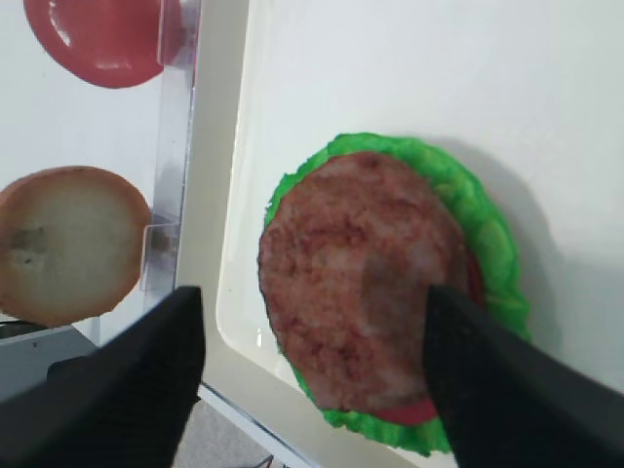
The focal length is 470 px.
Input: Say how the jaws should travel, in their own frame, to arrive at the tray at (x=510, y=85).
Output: right by 70 mm; up by 50 mm; forward by 70 mm
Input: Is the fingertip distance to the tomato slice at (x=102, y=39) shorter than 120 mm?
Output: no
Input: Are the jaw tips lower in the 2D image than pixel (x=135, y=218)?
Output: yes
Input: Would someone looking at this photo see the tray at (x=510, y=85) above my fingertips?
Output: yes
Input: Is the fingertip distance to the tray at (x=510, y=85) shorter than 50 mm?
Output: no
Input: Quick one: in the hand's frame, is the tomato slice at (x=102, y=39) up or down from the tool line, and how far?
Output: up by 63 mm
